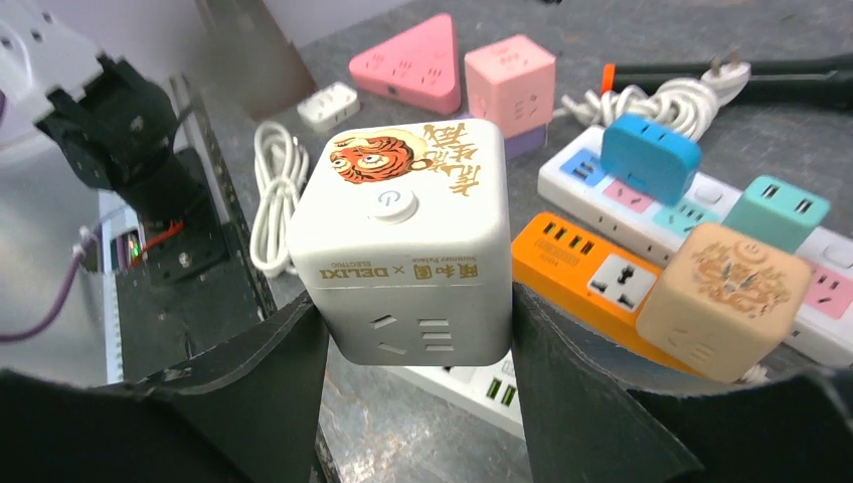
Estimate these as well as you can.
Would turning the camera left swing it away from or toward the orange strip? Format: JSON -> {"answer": "away from"}
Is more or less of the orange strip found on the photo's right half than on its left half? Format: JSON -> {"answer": "more"}
